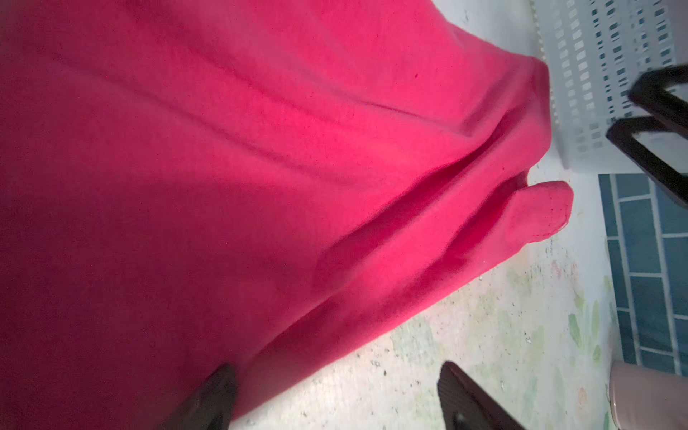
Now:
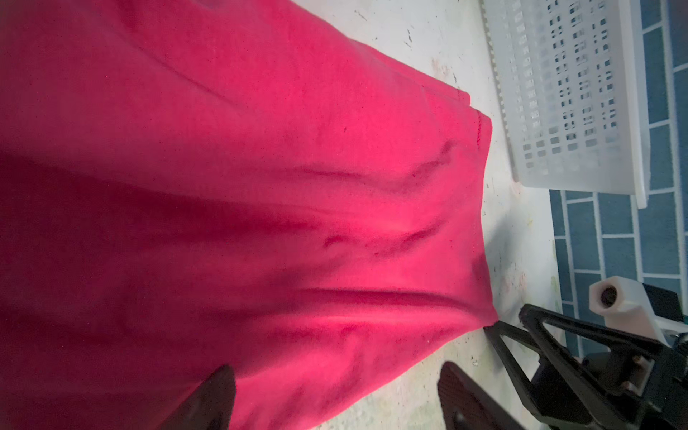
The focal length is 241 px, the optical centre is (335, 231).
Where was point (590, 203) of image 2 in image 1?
[647, 201]
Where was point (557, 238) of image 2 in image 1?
[609, 238]
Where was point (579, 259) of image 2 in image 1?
[635, 262]
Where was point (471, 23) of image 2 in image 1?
[521, 11]
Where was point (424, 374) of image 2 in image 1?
[482, 330]
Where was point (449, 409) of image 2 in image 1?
on the gripper
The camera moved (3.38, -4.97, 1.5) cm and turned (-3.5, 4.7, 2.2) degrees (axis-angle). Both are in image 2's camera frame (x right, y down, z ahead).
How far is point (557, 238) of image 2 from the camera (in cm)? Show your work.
Match in image 1: (609, 238)
Lens distortion: small
Corrected for the turn = (609, 238) rotated by (3.5, -4.7, -2.2) degrees = (568, 214)
Disparity in y = 214 - 238 = -24 px
Pixels from centre = 214 - 231 = -17 px
Depth = (focal length · move down - pixels from centre · move ahead) / disparity = (241 · (-4.97) - (-17) · 1.5) / (-24) = (-1197.77 - (-25.5)) / (-24) = -1172.27 / (-24) = 48.8 cm
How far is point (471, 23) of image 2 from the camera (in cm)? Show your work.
Match in image 1: (521, 11)
Lens distortion: small, but non-square pixels can throw off triangulation
Depth ≈ 27.8 cm
